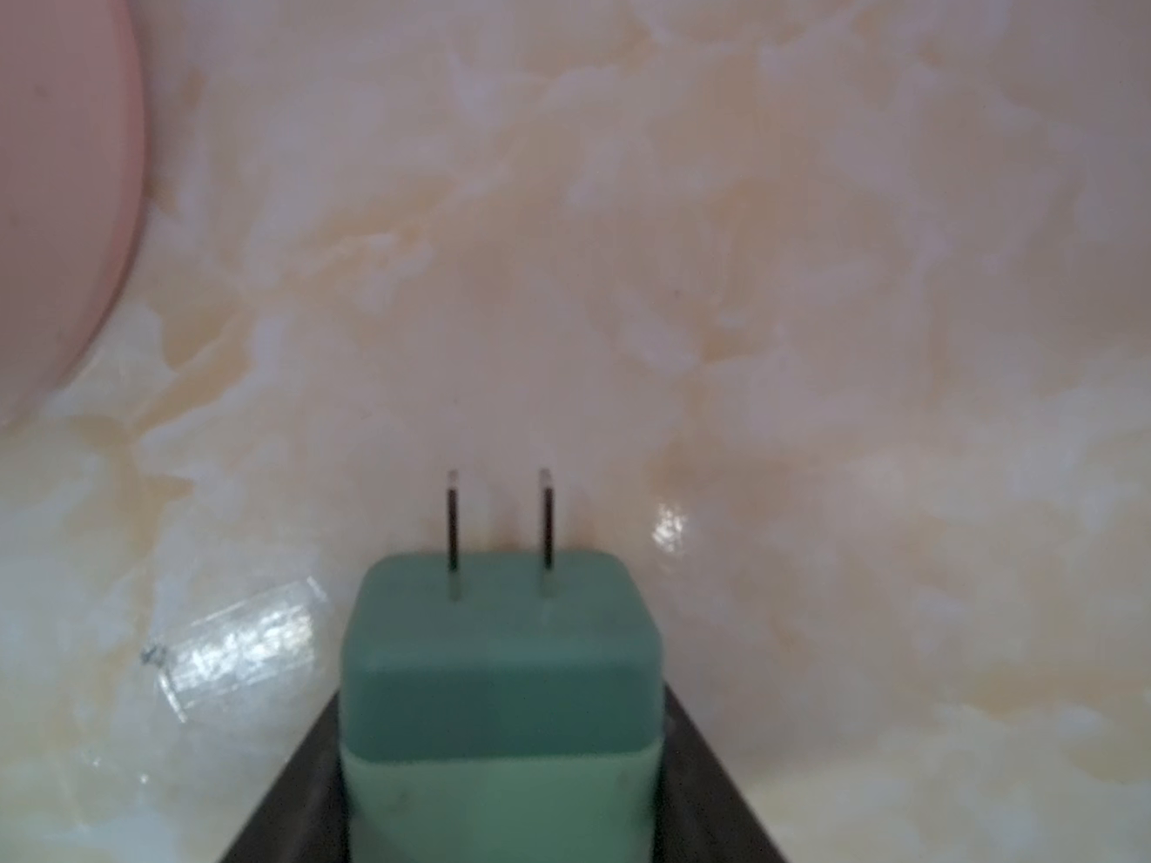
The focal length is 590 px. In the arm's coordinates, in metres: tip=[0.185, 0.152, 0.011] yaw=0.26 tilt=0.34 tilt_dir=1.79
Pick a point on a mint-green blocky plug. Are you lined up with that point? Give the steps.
Mint-green blocky plug: at (504, 650)
Where the gripper would land: (499, 717)
Offset right in the picture ≈ 0.000 m
Offset up in the picture ≈ 0.024 m
Picture right, in the arm's axes = (cos(yaw), sin(yaw)) = (cos(0.26), sin(0.26)) = (0.966, 0.257)
Picture up, in the arm's axes = (-sin(yaw), cos(yaw)) = (-0.257, 0.966)
Move = offset right × picture right + offset up × picture up = 0.000 × (0.966, 0.257) + 0.024 × (-0.257, 0.966) = (-0.006, 0.023) m
New position = tip + move = (0.185, 0.152) + (-0.006, 0.023) = (0.179, 0.175) m
Length of the move = √((-0.006)² + 0.023²) = 0.024 m
Lined up (within 0.02 m)? 0.024 ≥ 0.02, so no
